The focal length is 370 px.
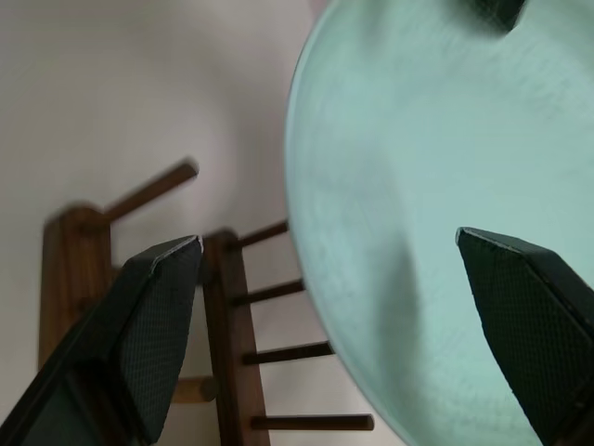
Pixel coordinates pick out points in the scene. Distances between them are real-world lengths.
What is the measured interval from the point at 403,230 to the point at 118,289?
0.09 meters

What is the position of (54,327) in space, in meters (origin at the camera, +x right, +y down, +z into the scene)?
(-0.102, 0.045, 0.156)

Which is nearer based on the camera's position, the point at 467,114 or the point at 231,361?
the point at 467,114

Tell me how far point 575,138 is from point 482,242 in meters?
0.13

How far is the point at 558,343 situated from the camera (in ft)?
0.21

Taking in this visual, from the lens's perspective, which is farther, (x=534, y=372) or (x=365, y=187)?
(x=365, y=187)

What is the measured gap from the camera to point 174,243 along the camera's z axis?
0.302ft

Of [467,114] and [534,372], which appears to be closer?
[534,372]

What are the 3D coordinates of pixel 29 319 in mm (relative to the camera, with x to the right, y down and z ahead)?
(-118, 44, 163)

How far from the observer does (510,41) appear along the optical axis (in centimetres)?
15.2

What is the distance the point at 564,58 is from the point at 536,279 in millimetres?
151

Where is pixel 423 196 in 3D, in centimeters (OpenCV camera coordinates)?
(4.8, -0.9, 13.3)

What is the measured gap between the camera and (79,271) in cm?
16.7

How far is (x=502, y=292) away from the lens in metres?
0.08

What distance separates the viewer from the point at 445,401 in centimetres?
11.0

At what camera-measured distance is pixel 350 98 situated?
0.12 meters

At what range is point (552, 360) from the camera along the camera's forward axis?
6.6cm

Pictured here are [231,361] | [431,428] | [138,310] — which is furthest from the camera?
[231,361]

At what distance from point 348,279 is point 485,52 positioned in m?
0.12

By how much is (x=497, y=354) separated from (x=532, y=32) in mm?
141

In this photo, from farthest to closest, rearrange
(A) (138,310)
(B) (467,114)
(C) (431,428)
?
(B) (467,114) → (C) (431,428) → (A) (138,310)

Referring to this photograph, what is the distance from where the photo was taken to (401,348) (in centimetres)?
11.0

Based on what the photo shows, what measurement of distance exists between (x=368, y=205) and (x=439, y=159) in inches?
1.69
